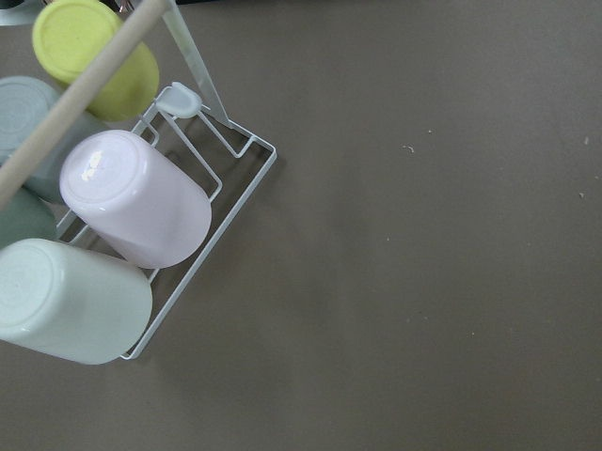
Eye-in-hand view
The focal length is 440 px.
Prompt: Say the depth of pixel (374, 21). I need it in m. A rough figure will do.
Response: 0.45

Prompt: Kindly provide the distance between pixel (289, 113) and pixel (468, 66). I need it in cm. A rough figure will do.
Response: 18

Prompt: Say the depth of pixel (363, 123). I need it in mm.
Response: 414

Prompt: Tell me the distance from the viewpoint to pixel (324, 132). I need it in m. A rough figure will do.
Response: 0.42

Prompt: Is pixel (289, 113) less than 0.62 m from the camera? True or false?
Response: true

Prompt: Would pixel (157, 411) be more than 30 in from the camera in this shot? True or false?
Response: false

